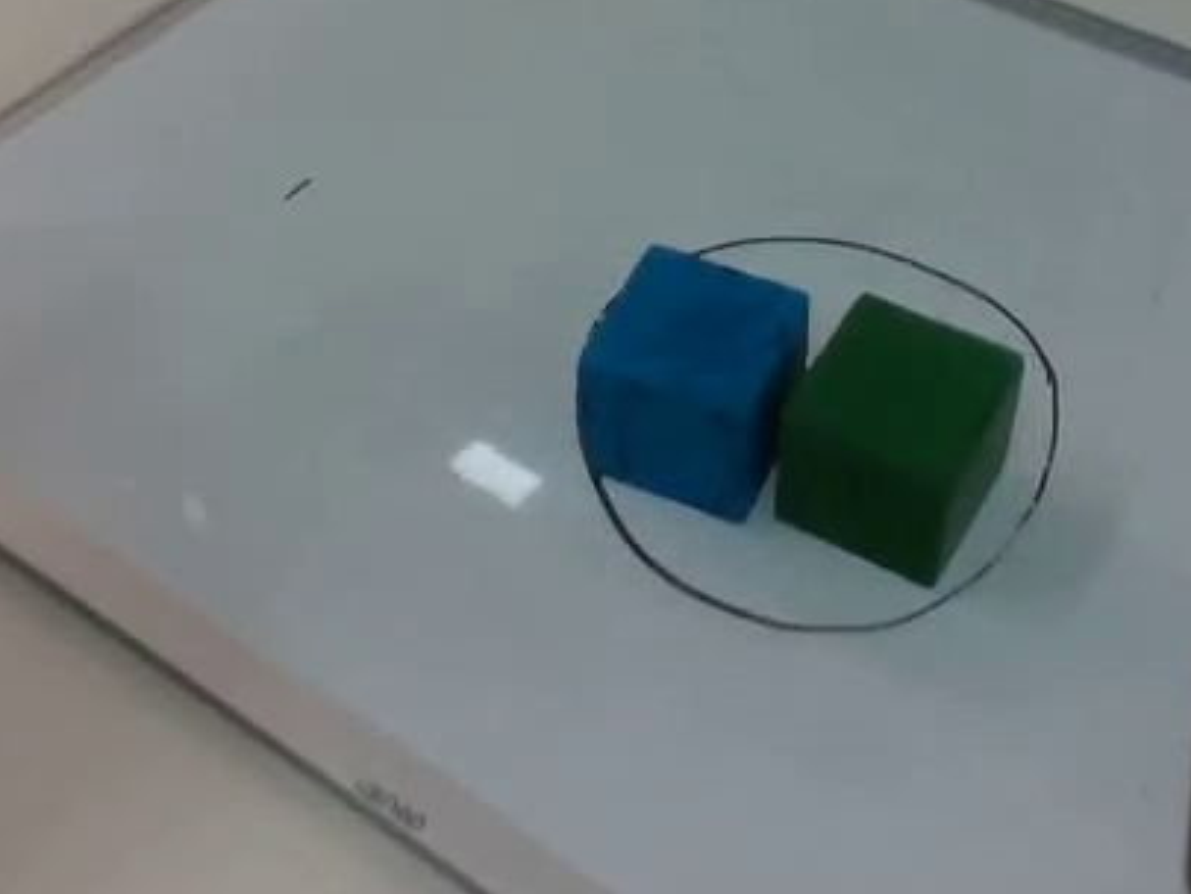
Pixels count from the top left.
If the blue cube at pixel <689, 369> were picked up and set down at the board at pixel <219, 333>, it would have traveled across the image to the left.
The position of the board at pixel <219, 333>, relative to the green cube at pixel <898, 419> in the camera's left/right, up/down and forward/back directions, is 200 millimetres left, 18 millimetres up and 99 millimetres forward.
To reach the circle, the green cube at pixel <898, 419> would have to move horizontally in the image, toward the left.
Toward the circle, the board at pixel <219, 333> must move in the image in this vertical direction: down.
